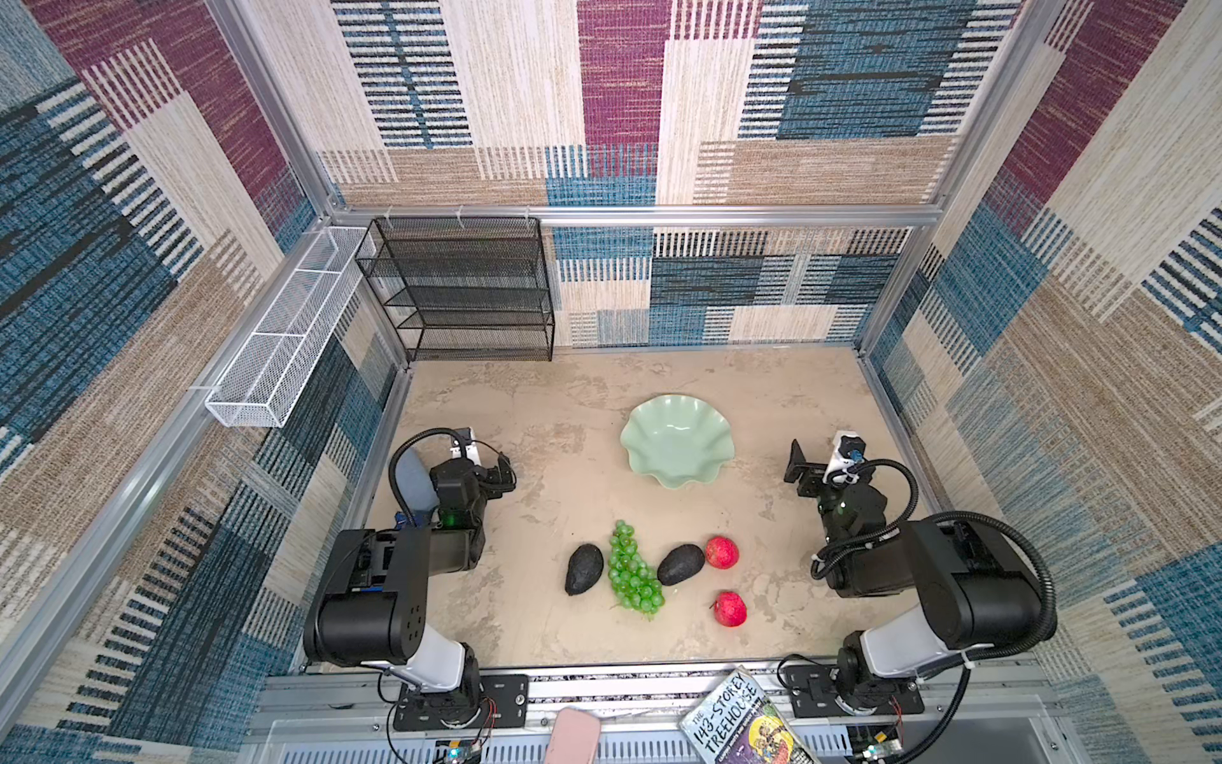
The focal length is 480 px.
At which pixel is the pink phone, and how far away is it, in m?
(576, 736), 0.701 m
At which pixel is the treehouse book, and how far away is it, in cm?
(737, 722), 70.9 cm
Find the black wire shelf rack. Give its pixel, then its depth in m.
(454, 288), 1.125 m
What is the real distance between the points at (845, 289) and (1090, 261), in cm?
49.7
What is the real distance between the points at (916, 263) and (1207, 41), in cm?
53.5
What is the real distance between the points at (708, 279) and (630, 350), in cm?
27.1
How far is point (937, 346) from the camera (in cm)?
99.8
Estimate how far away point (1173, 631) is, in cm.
58.3
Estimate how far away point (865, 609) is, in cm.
83.5
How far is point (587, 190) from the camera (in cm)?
94.5
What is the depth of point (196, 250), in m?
0.662
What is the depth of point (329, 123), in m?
0.835
